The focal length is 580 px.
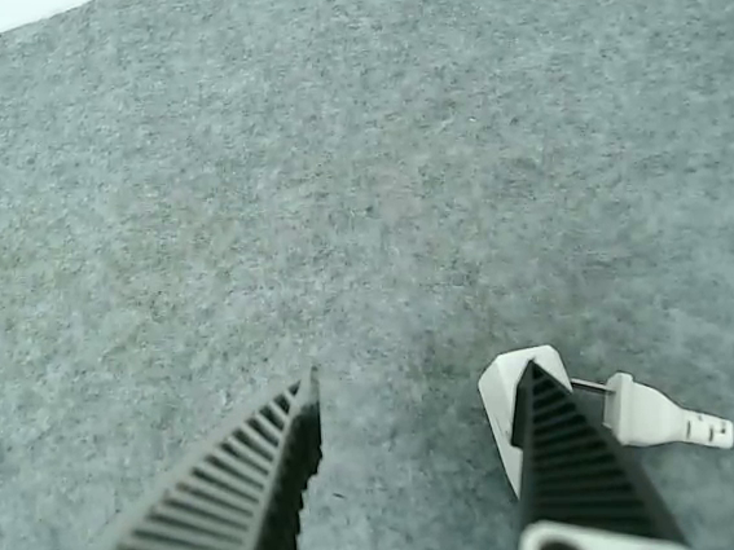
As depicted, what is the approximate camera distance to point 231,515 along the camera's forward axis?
0.084 m

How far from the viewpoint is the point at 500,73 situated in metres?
0.283

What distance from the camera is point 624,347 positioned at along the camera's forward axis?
20.7cm

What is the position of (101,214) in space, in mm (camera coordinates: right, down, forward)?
(-129, -30, 289)

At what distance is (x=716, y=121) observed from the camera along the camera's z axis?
0.807 ft

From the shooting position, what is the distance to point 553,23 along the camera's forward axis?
0.292 m

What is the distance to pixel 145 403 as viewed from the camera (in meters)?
0.235

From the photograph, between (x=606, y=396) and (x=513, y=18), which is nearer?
(x=606, y=396)

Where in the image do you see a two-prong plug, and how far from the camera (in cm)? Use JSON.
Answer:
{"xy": [655, 416], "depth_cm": 18.4}

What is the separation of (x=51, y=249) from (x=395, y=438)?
0.631 ft

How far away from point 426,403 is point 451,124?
13.3cm

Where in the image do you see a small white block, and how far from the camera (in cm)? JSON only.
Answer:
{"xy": [504, 397], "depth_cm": 17.6}

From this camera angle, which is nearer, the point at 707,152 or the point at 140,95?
the point at 707,152

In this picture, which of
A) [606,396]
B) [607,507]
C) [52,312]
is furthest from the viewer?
[52,312]

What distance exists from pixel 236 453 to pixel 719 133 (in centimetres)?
24.0

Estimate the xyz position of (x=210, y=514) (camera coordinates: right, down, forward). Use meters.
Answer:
(-0.023, 0.035, 0.084)

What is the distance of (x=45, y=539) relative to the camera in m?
0.215

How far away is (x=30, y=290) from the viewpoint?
275 mm

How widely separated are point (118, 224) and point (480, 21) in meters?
0.208
